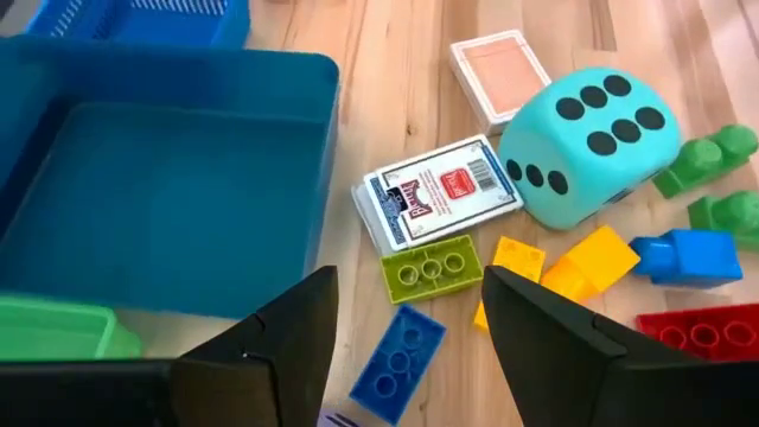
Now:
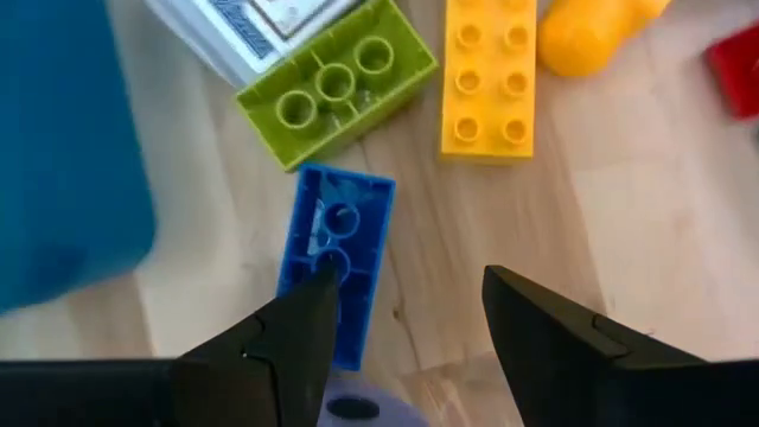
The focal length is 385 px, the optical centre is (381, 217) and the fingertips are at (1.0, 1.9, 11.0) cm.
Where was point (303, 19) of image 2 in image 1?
[424, 233]
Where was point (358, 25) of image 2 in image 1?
[450, 246]
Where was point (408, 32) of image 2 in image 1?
[474, 257]
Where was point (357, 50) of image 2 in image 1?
[446, 257]
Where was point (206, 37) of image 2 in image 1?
[375, 224]
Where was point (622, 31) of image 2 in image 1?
[582, 294]
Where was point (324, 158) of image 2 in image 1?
[411, 303]
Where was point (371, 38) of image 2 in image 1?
[455, 254]
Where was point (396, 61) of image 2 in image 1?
[464, 268]
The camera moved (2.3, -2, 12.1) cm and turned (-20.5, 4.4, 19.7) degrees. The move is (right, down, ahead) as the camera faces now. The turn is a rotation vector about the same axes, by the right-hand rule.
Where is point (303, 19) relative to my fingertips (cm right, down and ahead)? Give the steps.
In image 1: (424, 233)
Lens distortion: small
With the camera's turn undone = (424, 233) rotated by (20.5, -4.4, -19.7) degrees = (375, 83)
Disparity in x = 375 - 303 = 72 px
Pixels from centre = 375 - 381 = -6 px
Depth = (focal length * move right - pixels from centre * move ahead) / disparity = (385 * 2.3 - (-6) * 12.1) / 72 = (885.5 - (-72.6)) / 72 = 958.1 / 72 = 13.3 cm
Right of the camera = (x - centre x) * depth / focal length = (303 - 381) * 13.3 / 385 = -2.7 cm
Down from the camera = (y - centre y) * depth / focal length = (19 - 217) * 13.3 / 385 = -6.8 cm
From the fingertips = (right, down, depth) - fingertips = (-2.7, -6.8, 13.3) - (1.0, 1.9, 11.0) = (-3.7, -8.7, 2.3) cm
Between the fingers? no
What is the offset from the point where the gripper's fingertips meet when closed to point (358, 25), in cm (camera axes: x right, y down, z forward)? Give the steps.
In image 1: (450, 246)
Lens distortion: small
With the camera's turn undone = (450, 246) rotated by (20.5, -4.4, -19.7) degrees = (404, 87)
Disparity in y = 87 - 25 = 62 px
Pixels from centre = 87 - 217 = -130 px
Depth = (focal length * move down - pixels from centre * move ahead) / disparity = (385 * (-2) - (-130) * 12.1) / 62 = (-770 - (-1573)) / 62 = 803 / 62 = 13.0 cm
Right of the camera = (x - centre x) * depth / focal length = (358 - 381) * 13.0 / 385 = -0.8 cm
Down from the camera = (y - centre y) * depth / focal length = (25 - 217) * 13.0 / 385 = -6.5 cm
From the fingertips = (right, down, depth) - fingertips = (-0.8, -6.5, 13.0) - (1.0, 1.9, 11.0) = (-1.8, -8.4, 2.0) cm
Between the fingers? no
